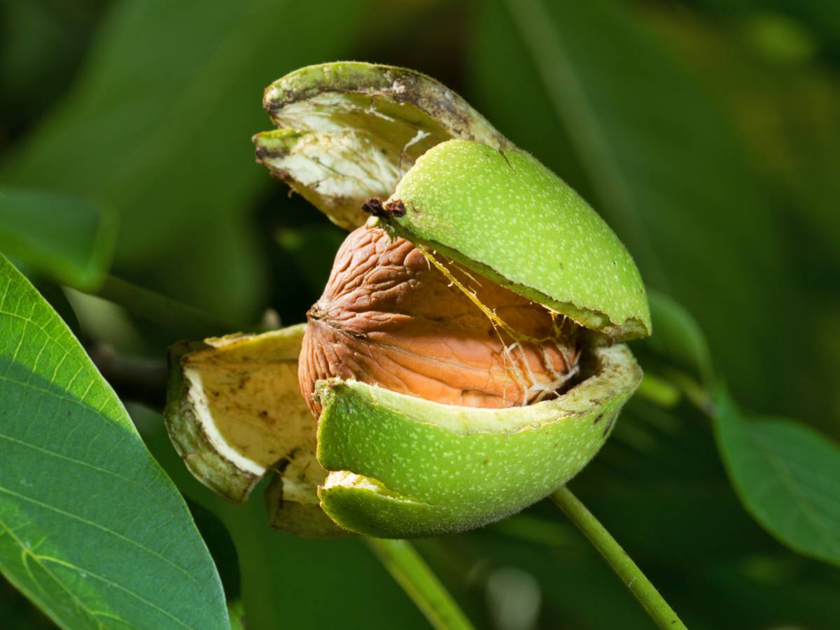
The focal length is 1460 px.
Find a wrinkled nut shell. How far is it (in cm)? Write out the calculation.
Position in the image: (429, 332)
Opposite edges: (316, 305), (575, 365)
Size in the image = √((575 − 316)² + (365 − 305)²) = 266 px
Actual size ≈ 4.0 cm
Distance from the camera = focal length × actual size ÷ size in the image = 1460 × 4.0 ÷ 266 = 22.0 cm
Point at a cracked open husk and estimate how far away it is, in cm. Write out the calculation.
Position in the image: (483, 238)
Opposite edges: (395, 70), (500, 516)
Size in the image = √((500 − 395)² + (516 − 70)²) = 458 px
Actual size ≈ 6.4 cm
Distance from the camera = focal length × actual size ÷ size in the image = 1460 × 6.4 ÷ 458 = 20.4 cm
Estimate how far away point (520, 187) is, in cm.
20.7
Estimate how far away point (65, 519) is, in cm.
18.7
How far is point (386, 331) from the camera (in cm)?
21.6
